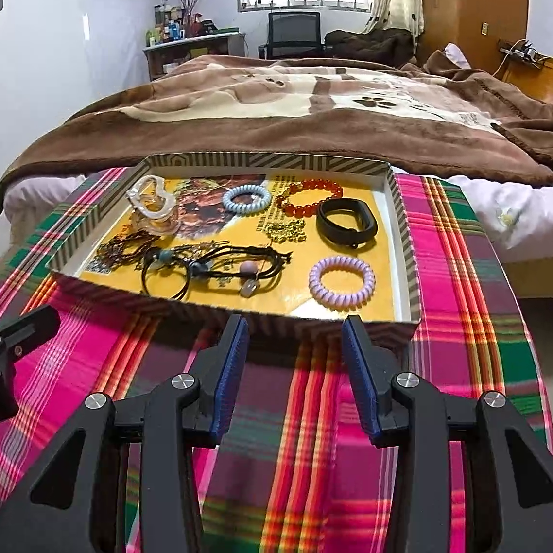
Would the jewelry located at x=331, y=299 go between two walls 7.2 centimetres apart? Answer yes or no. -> yes
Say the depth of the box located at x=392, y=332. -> 18 centimetres
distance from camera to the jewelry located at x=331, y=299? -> 22 centimetres
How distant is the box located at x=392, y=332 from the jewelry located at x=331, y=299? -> 6 centimetres
